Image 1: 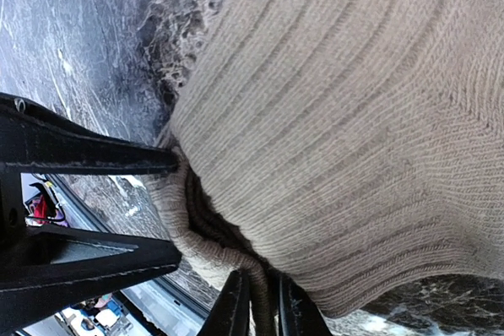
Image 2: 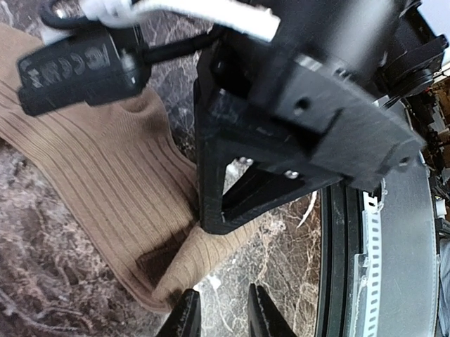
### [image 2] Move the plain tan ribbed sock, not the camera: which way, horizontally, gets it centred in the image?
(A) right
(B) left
A

